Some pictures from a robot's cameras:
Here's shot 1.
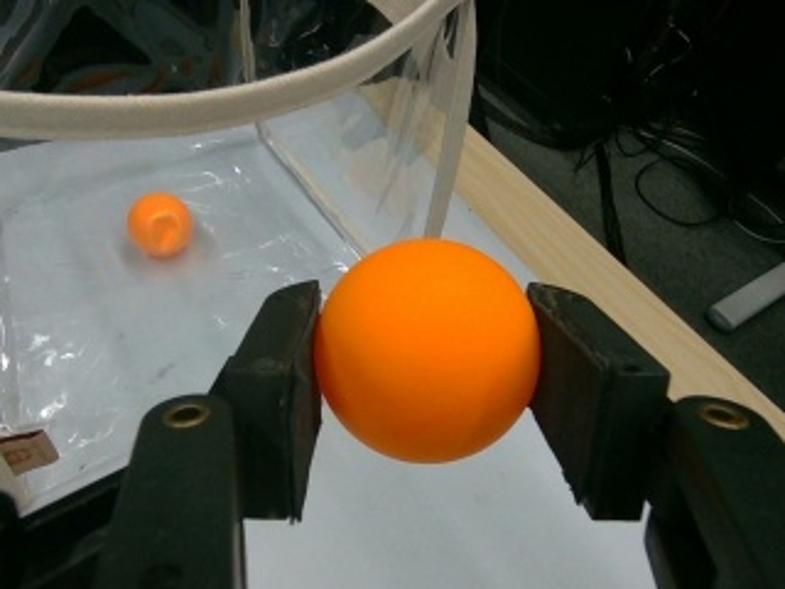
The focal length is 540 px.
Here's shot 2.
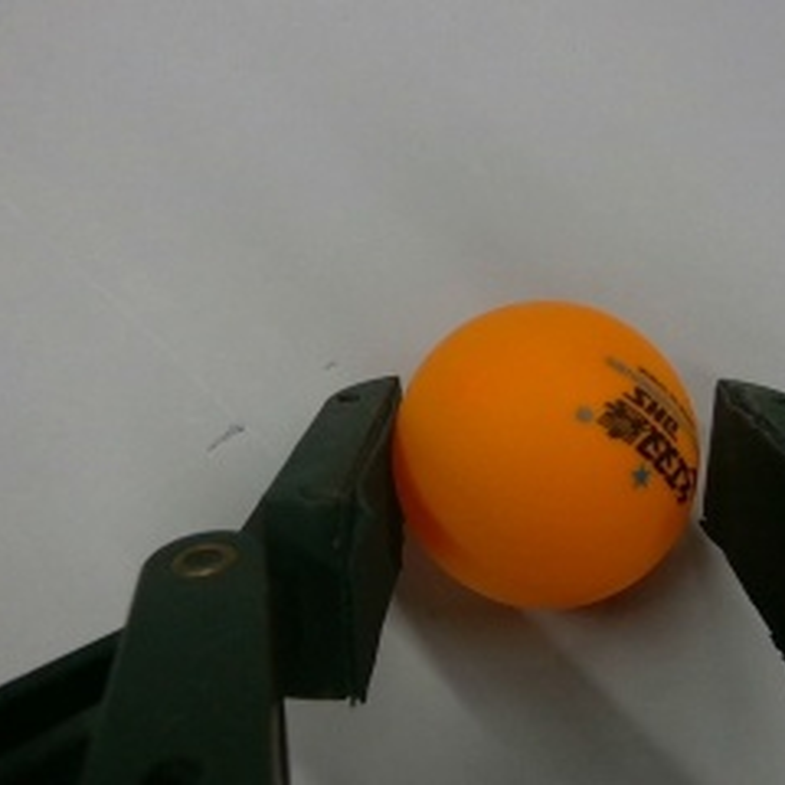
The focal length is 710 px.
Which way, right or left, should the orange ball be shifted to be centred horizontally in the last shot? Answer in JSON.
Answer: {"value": "left"}
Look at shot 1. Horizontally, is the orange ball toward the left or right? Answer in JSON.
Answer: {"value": "left"}
